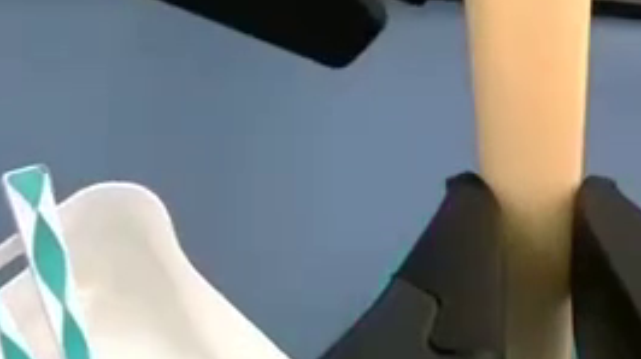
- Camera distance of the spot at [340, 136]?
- 46.8 cm
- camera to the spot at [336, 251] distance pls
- 43.0 cm
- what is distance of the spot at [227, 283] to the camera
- 40.4 cm
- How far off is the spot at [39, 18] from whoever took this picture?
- 45.2 cm
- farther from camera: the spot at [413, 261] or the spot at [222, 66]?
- the spot at [222, 66]
